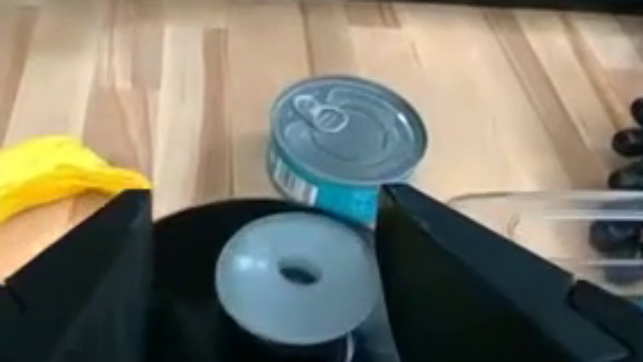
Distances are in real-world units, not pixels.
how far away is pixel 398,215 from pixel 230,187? Around 313 millimetres, point to point.
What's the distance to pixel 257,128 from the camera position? Somewhere near 443 millimetres.
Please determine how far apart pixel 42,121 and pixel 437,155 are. I get 234 millimetres.
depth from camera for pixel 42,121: Around 415 millimetres.
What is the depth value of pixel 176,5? It's roughly 516 millimetres from the lens.
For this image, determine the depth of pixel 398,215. About 100 millimetres.
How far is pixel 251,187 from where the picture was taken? Close to 411 millimetres.
